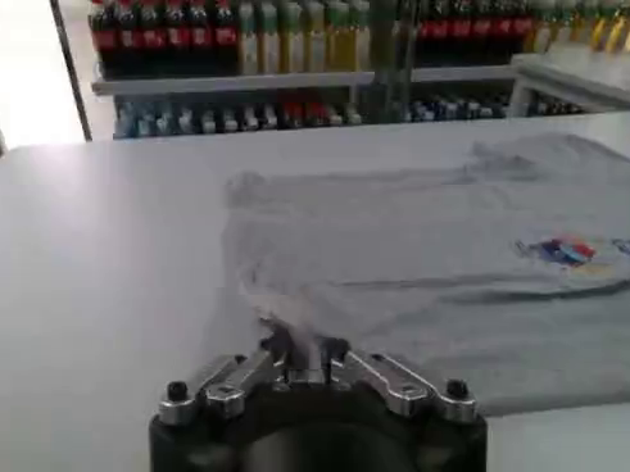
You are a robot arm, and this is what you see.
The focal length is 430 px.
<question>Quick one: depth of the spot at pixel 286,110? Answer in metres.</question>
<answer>Relative to the camera, the spot at pixel 286,110 sits at a depth of 1.47 meters.</answer>
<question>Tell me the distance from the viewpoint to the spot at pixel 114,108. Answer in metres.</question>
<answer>The spot at pixel 114,108 sits 1.70 meters from the camera.</answer>
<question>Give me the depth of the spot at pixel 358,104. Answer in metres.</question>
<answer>The image puts the spot at pixel 358,104 at a depth of 1.59 meters.</answer>
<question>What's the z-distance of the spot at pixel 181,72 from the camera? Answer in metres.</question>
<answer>In camera coordinates, the spot at pixel 181,72 has a depth of 1.29 meters.</answer>
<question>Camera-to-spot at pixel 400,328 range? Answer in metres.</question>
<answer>The spot at pixel 400,328 sits 0.30 meters from the camera.</answer>
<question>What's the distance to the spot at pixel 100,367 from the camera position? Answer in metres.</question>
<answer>The z-distance from the camera to the spot at pixel 100,367 is 0.27 meters.</answer>
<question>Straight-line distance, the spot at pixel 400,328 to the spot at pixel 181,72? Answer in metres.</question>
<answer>Measured in 3D, the distance from the spot at pixel 400,328 to the spot at pixel 181,72 is 1.24 meters.</answer>
